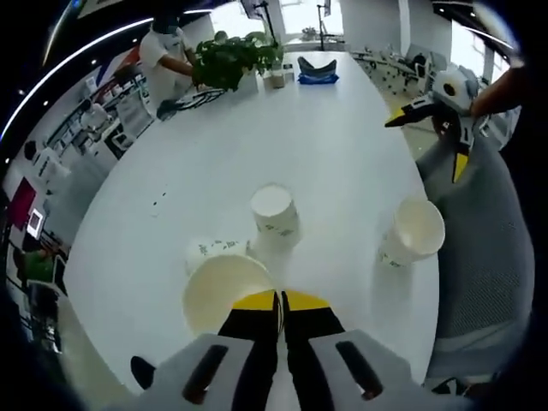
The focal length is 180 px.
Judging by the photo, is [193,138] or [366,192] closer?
[366,192]

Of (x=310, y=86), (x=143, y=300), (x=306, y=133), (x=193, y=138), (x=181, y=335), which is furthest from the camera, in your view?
(x=310, y=86)

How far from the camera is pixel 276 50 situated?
0.559 m

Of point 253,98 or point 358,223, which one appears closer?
point 358,223

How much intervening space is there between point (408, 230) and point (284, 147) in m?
0.332

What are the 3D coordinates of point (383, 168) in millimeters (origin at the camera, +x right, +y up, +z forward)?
(223, 78, 331)

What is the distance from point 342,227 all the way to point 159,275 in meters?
0.348

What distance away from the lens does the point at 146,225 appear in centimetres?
35.8

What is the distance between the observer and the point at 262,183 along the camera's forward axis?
0.361 meters

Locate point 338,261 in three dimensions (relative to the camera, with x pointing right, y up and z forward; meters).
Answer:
(0.090, -0.084, 0.249)

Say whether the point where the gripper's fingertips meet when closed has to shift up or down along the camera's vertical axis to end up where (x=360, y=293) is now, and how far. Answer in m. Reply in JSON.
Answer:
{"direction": "down", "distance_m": 0.074}

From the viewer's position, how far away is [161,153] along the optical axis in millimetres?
542

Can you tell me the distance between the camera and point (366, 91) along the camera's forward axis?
0.566 metres

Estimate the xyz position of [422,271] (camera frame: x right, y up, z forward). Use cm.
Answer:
(23.0, -10.6, 20.5)

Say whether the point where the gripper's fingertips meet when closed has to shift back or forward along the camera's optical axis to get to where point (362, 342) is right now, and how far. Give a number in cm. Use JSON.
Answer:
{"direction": "back", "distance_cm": 7.8}

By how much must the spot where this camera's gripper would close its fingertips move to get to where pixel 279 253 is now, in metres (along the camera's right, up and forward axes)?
(0.006, -0.025, 0.149)

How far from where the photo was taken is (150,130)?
0.754m

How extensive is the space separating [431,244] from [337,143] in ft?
1.046

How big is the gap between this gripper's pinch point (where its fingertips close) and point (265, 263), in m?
0.149

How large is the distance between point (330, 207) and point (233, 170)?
230 millimetres

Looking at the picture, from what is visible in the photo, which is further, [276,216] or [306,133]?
[306,133]

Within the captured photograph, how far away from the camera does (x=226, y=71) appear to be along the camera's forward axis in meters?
0.537

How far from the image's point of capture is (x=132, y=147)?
2.281 ft

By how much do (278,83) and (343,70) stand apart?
45.1 cm

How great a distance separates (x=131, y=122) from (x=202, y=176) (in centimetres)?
206.5

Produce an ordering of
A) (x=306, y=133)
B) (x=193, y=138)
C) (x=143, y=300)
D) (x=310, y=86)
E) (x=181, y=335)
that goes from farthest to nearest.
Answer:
(x=310, y=86)
(x=193, y=138)
(x=306, y=133)
(x=143, y=300)
(x=181, y=335)

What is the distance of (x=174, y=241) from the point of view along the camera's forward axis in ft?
1.043
